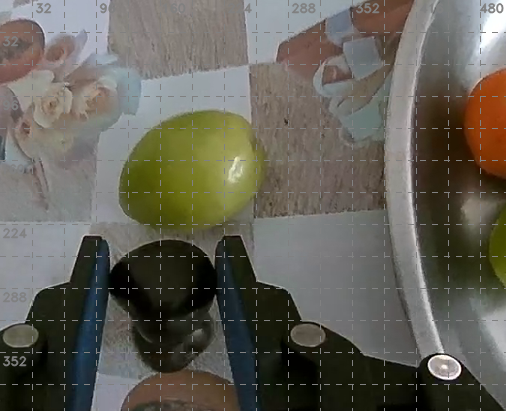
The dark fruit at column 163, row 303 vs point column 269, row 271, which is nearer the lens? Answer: The nearer one is the dark fruit at column 163, row 303.
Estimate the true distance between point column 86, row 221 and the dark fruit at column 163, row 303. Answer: 8 centimeters
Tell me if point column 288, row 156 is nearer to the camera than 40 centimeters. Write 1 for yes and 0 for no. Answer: 1
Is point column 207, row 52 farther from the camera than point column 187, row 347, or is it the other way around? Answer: Point column 207, row 52, it's more distant.
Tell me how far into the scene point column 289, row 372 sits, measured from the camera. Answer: 8 centimeters from the camera.
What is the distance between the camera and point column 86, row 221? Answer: 18 centimeters from the camera.
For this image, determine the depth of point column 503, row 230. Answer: It's 12 centimeters away.
